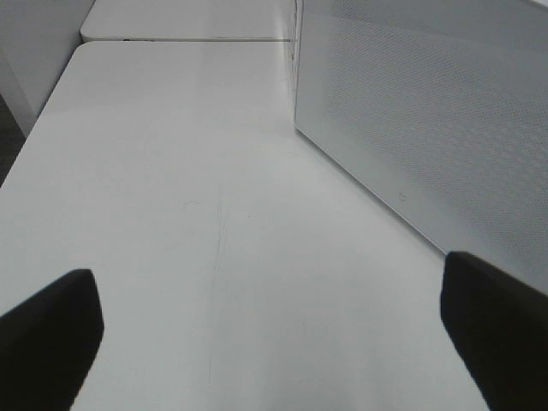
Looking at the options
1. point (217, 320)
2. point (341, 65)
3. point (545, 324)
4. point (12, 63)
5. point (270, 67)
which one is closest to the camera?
point (545, 324)

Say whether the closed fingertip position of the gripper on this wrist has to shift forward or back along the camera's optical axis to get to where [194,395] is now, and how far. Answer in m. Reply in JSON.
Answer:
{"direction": "forward", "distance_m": 0.219}

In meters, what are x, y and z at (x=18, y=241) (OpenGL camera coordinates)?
(-0.260, -0.056, -0.438)

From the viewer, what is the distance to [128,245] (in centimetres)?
43.7

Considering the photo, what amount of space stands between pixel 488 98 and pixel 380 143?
0.130 m

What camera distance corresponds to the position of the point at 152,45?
708mm

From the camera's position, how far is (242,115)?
58.4 cm

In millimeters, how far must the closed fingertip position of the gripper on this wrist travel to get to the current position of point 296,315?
280

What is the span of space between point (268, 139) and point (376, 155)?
0.512 ft

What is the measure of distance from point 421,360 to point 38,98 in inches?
22.64

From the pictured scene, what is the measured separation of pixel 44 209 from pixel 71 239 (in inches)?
2.29

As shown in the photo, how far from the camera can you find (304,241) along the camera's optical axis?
44.3cm

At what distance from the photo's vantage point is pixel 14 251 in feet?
1.411

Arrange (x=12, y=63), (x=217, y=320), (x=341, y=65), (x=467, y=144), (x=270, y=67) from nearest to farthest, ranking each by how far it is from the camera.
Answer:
1. (x=467, y=144)
2. (x=217, y=320)
3. (x=341, y=65)
4. (x=12, y=63)
5. (x=270, y=67)

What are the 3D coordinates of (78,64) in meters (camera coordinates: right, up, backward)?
(-0.303, 0.191, -0.666)

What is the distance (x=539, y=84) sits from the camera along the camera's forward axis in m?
0.284

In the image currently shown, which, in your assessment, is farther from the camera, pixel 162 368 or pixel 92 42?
pixel 92 42

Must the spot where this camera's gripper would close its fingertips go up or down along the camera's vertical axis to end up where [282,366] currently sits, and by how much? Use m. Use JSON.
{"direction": "down", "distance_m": 0.119}

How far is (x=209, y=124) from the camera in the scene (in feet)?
1.873

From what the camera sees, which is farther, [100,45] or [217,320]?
[100,45]

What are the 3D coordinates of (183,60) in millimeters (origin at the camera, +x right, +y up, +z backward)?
(-142, 202, -678)

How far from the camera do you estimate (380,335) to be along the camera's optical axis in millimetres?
375

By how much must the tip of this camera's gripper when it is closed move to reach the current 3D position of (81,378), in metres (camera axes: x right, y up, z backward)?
(-0.049, -0.018, 0.011)

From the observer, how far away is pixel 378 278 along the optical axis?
413mm

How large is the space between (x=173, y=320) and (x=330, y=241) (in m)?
0.174

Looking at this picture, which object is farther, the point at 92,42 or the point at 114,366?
the point at 92,42

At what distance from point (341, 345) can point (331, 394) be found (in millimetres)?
41
